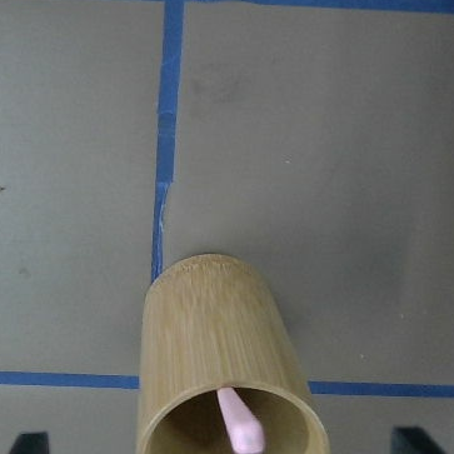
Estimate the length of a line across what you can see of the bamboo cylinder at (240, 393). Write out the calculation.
Real size ≈ 7.5 cm
Opposite edges: (140, 393), (309, 393)
Size in pixels = 309 − 140 = 169 px
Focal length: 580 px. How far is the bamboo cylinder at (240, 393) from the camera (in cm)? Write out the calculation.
Depth = focal length × real size / size in pixels = 580 × 7.5 / 169 = 25.7 cm
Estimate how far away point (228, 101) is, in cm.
31.5
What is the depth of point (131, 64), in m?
0.31
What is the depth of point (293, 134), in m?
0.32
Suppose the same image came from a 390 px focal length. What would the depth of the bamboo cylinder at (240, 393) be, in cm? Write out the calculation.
Depth = focal length × real size / size in pixels = 390 × 7.5 / 169 = 17.3 cm
